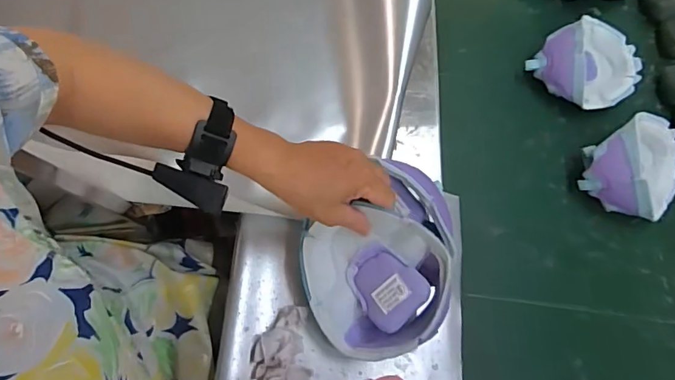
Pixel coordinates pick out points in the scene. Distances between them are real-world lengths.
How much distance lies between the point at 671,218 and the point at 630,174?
0.12 meters

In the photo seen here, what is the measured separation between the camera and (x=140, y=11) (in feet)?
2.25

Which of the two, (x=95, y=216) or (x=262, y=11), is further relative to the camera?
(x=262, y=11)

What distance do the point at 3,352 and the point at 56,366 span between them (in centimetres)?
4.4

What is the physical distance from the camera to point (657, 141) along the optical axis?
680mm

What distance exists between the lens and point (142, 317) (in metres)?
0.47

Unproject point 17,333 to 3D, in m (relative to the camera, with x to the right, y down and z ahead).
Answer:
(-0.160, 0.072, 0.207)

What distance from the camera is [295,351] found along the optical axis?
469 millimetres

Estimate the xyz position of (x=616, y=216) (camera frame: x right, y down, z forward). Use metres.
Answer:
(0.344, 0.033, 0.659)

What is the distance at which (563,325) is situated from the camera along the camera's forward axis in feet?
1.94

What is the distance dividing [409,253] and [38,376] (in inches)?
13.46

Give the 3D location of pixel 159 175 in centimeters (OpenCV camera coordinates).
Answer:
(-16.5, -1.3, 40.3)

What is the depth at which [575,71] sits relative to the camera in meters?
0.68

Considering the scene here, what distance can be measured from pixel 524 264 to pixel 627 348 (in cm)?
13.9

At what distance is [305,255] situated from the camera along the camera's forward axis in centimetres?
49.6

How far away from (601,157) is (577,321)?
19.8 cm

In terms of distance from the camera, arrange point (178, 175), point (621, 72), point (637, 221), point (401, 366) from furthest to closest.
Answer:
point (621, 72) > point (637, 221) > point (401, 366) > point (178, 175)

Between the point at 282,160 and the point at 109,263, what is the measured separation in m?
0.22

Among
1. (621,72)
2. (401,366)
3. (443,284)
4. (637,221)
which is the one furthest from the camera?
(621,72)

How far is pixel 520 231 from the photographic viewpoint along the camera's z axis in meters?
0.62

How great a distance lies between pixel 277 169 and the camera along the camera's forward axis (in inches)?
16.09

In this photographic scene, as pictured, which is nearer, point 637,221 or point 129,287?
point 129,287

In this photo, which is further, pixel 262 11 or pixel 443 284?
pixel 262 11
